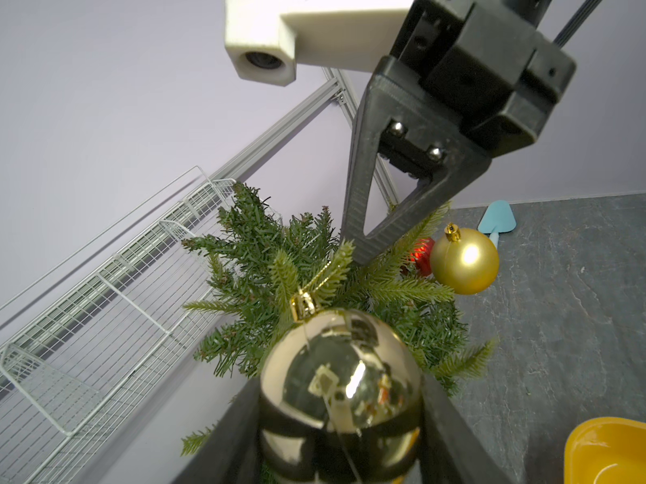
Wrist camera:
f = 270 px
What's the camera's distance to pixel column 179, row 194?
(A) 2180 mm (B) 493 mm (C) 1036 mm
(B)
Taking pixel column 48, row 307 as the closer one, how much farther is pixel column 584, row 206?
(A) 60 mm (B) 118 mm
(B)
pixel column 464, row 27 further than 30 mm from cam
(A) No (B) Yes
(B)
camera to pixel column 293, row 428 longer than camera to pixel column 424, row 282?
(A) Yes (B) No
(B)
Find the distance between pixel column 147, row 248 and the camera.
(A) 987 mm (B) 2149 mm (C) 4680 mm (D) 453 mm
(D)
